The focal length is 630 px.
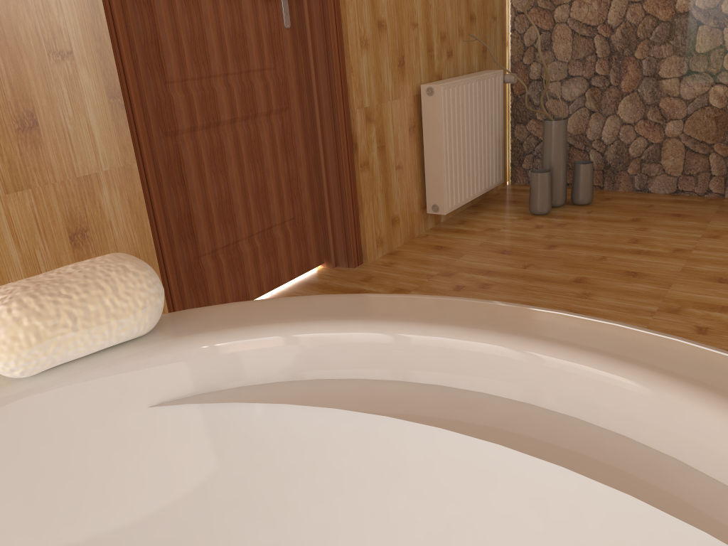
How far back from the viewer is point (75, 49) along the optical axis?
156 cm

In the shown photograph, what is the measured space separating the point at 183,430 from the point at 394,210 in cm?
233

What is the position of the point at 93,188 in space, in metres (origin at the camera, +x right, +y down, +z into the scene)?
(-0.71, -0.22, 1.65)

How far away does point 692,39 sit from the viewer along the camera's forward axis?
3040 mm

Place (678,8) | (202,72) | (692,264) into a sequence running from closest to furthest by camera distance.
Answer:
(202,72) < (692,264) < (678,8)

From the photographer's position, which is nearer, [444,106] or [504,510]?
[504,510]

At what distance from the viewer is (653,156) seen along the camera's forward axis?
10.9 feet

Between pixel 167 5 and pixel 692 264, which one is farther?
pixel 692 264

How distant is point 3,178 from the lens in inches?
57.6

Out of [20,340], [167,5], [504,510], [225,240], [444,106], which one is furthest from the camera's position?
[444,106]

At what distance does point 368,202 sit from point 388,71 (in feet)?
1.84

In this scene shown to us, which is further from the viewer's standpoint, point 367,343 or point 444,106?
point 444,106

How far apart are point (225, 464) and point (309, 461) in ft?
0.27

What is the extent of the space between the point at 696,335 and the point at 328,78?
158 centimetres

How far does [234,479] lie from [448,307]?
267 mm

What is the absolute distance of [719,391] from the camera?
43cm

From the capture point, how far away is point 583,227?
9.75 feet

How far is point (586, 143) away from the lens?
3.49 m

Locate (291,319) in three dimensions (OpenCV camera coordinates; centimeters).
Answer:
(-7, 4, 60)

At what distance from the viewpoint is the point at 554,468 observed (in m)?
0.52

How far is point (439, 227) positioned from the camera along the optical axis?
316 centimetres

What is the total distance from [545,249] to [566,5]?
1462mm

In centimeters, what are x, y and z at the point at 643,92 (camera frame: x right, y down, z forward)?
(144, -93, 324)
